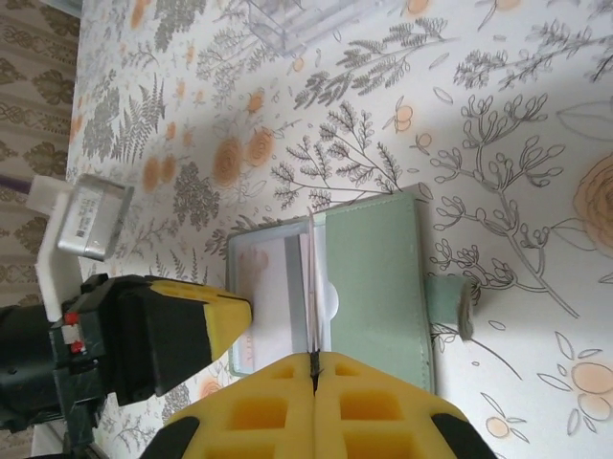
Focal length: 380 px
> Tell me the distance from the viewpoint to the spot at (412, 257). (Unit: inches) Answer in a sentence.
I'd say 7.3 inches.
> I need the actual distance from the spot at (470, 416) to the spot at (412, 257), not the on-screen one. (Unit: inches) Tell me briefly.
About 2.9 inches, straight-line.
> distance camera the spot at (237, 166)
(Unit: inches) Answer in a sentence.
That's 11.7 inches.
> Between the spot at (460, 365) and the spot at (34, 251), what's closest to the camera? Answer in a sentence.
It looks like the spot at (460, 365) is nearer.
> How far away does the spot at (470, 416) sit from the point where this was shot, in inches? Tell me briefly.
About 6.3 inches.
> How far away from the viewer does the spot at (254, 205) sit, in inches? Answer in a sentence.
The spot at (254, 205) sits about 11.0 inches away.
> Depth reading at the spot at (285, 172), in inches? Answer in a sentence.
That's 10.1 inches.
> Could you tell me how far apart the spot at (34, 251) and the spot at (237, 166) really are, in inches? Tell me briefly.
23.1 inches or so.
